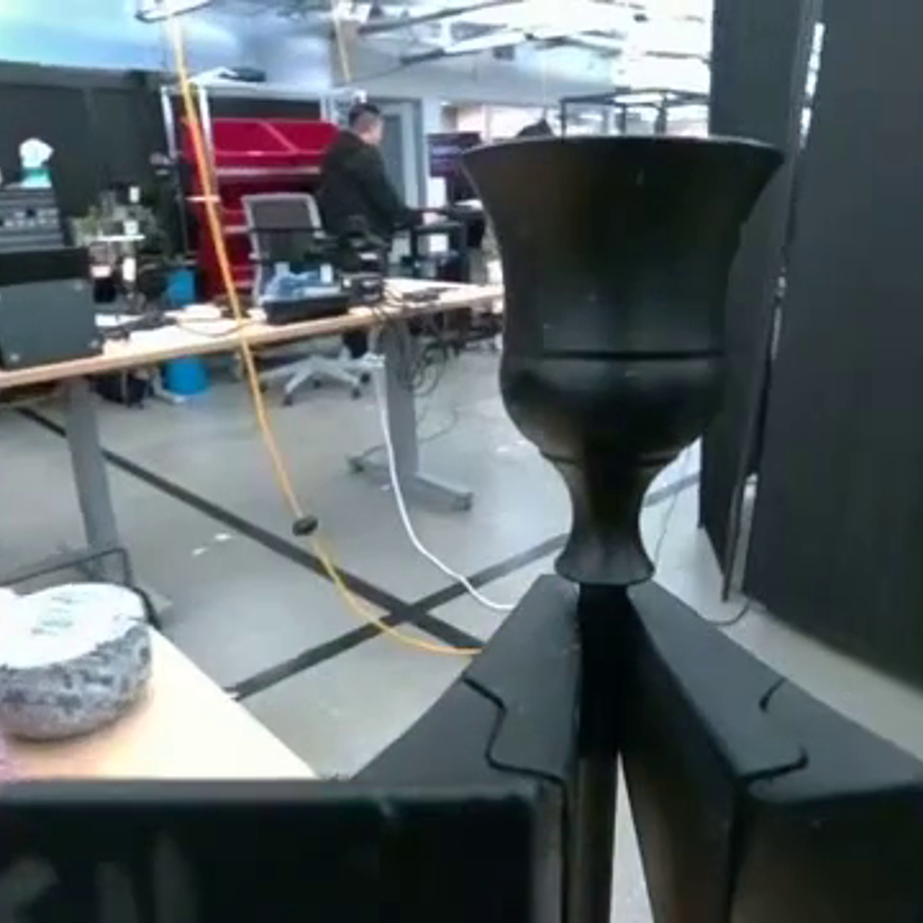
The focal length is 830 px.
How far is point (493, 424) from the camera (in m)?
4.176
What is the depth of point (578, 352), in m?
0.091
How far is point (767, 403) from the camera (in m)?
2.228
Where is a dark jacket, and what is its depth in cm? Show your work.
Pixel: (357, 191)
Endpoints: (320, 210), (385, 173)
Size in the image = sqrt((385 - 320)**2 + (210 - 173)**2) = 75 px
True size ~ 41.9 cm
Depth = focal length * true size / size in the image = 830 * 41.9 / 75 = 463.7 cm
